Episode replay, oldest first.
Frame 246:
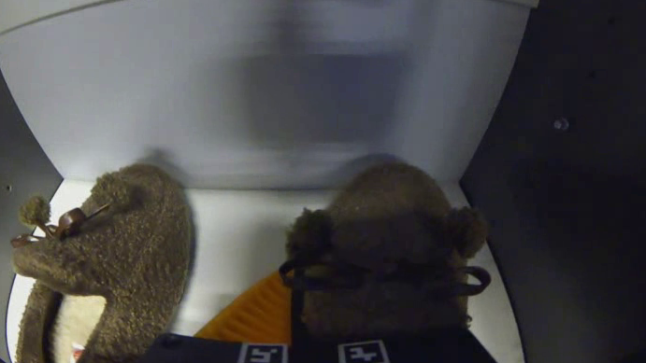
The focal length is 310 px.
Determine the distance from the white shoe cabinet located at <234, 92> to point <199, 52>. 3.4 cm.
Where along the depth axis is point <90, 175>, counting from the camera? 22.0 cm.
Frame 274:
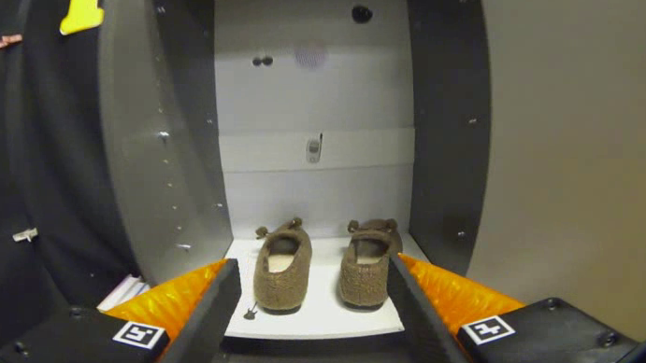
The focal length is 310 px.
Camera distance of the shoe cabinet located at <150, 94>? 28.4 cm.
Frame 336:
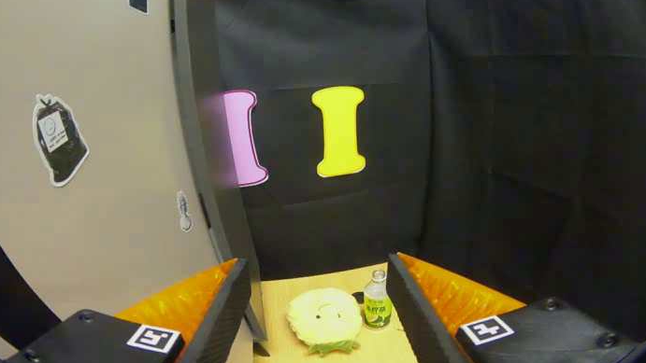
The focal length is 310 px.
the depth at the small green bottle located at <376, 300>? 58.2 cm.
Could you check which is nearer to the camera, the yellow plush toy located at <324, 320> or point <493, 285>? The yellow plush toy located at <324, 320>.
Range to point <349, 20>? 76.2 cm.
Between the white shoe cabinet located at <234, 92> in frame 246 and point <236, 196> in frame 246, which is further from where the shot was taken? Point <236, 196> in frame 246.
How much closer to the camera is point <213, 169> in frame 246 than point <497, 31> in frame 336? 39.2 cm.
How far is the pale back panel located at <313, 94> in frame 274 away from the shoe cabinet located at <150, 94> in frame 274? 28.0 cm.
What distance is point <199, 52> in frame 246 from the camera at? 14.0 cm.
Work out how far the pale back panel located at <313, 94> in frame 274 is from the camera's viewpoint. 49.4 cm.
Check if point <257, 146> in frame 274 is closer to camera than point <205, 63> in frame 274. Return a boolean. False
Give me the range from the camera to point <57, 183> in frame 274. 65.7 cm.
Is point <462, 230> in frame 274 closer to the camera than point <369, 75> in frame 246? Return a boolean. False
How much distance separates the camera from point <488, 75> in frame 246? 15.6 cm.
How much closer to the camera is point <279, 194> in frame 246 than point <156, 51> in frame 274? 5.0 cm.
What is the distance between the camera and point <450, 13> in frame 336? 72.7 cm.
